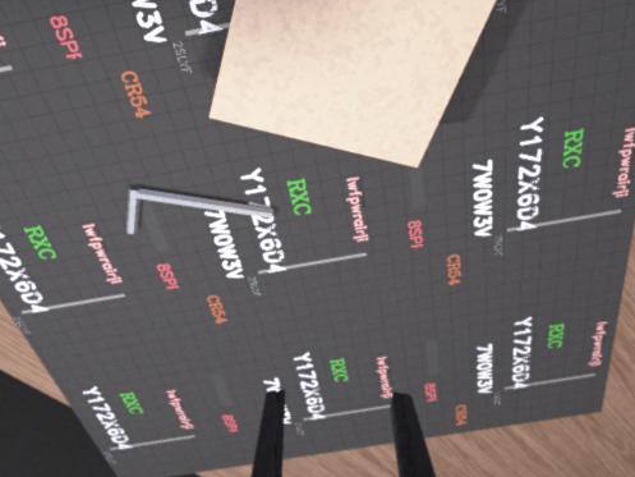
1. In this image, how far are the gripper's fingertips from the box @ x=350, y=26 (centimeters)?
15.8 cm
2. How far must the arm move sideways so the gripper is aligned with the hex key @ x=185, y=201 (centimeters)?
left: 7.7 cm
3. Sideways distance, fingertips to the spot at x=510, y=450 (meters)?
right: 0.170 m
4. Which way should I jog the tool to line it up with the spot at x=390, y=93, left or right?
right
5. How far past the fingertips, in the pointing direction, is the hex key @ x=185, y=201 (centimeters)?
18.5 cm
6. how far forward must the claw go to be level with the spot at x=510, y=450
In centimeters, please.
20.1 cm
